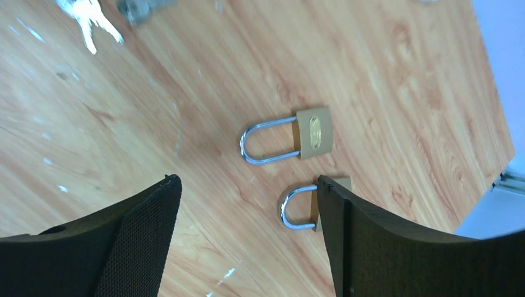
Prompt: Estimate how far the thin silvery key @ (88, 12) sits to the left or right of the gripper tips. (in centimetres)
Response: 13.6 left

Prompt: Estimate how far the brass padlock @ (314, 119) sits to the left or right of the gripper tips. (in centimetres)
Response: 6.7 right

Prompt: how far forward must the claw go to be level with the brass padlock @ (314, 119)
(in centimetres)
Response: 14.1

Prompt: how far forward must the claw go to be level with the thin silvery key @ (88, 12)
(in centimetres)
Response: 14.2

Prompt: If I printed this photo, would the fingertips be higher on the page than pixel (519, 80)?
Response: no

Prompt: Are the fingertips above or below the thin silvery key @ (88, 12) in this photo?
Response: below

